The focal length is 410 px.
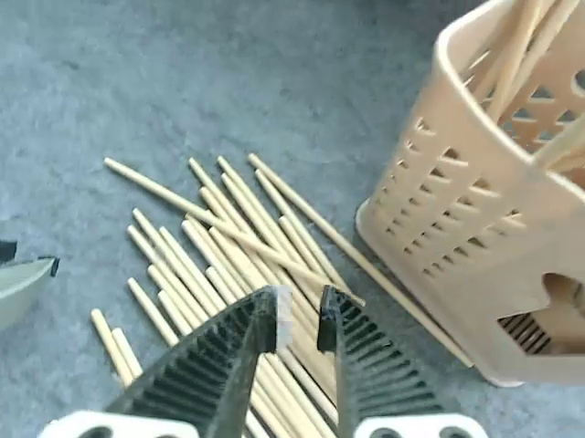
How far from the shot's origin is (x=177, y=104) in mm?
304

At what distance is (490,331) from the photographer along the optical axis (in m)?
0.212

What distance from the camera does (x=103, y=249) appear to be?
0.260 metres

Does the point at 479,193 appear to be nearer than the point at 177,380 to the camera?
No

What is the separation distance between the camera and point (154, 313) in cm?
24.3

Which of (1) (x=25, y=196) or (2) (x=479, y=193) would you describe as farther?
(1) (x=25, y=196)

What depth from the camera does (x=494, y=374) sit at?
0.787 ft

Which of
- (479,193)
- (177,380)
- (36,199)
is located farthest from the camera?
(36,199)

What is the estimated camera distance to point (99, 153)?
11.20 inches

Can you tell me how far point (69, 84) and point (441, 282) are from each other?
0.293 meters

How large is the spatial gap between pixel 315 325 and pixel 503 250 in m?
0.121

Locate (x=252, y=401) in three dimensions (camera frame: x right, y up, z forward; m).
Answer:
(-0.028, -0.101, 0.229)

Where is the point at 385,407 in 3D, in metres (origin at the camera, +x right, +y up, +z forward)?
(0.016, -0.036, 0.080)

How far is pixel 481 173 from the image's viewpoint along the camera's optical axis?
14.5 cm

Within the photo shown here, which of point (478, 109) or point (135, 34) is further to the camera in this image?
point (135, 34)

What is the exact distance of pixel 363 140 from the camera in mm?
303

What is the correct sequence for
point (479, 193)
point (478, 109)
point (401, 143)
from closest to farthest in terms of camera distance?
1. point (478, 109)
2. point (479, 193)
3. point (401, 143)

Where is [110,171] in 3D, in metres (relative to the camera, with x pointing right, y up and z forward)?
(-0.131, 0.033, 0.280)

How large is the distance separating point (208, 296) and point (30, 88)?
0.208 metres

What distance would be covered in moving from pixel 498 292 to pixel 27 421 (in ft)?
0.822

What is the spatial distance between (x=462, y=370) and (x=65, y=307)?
239 millimetres

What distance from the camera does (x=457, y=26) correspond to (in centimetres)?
13.7

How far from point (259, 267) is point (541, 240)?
0.162 meters
